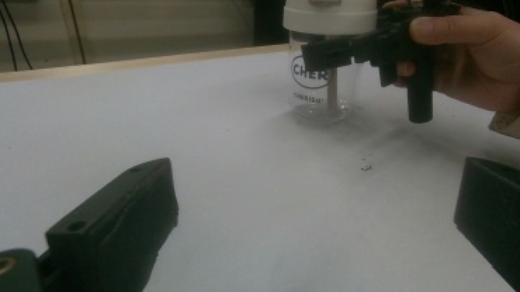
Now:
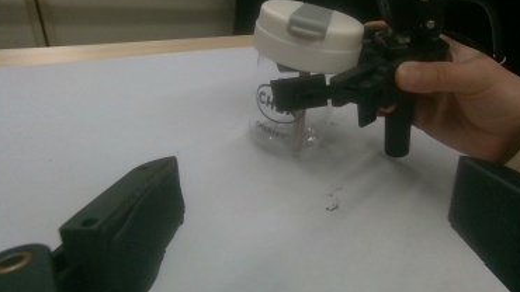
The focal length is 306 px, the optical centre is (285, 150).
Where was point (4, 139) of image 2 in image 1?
[87, 121]
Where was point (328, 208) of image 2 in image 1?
[362, 168]
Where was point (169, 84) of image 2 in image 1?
[211, 79]
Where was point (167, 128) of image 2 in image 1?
[215, 110]
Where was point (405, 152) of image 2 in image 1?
[429, 117]
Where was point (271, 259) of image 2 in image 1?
[319, 199]
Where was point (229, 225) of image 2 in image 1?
[279, 176]
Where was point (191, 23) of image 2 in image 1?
[214, 46]
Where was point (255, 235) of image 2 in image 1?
[302, 183]
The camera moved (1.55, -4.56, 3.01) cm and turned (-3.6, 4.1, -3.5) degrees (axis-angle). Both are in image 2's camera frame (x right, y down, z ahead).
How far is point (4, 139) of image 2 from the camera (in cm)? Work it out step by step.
Same point in image 1: (87, 121)
Lens distortion: small
With the camera's turn undone = (87, 121) rotated by (3.6, -4.1, 3.5) degrees = (55, 86)
Shift in y = 86 - 139 = -53 px
Pixels from centre = 86 - 150 = -64 px
Depth = (focal length * move down - pixels from centre * move ahead) / shift = (306 * (-4.56) - (-64) * 3.01) / (-53) = (-1395.36 - (-192.64)) / (-53) = -1202.72 / (-53) = 22.7 cm
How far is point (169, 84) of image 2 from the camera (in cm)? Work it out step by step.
Same point in image 1: (211, 79)
Lens distortion: small
With the camera's turn undone = (211, 79) rotated by (3.6, -4.1, 3.5) degrees = (191, 51)
Shift in y = 51 - 84 = -33 px
Pixels from centre = 51 - 150 = -99 px
Depth = (focal length * move down - pixels from centre * move ahead) / shift = (306 * (-4.56) - (-99) * 3.01) / (-33) = (-1395.36 - (-297.99)) / (-33) = -1097.37 / (-33) = 33.3 cm
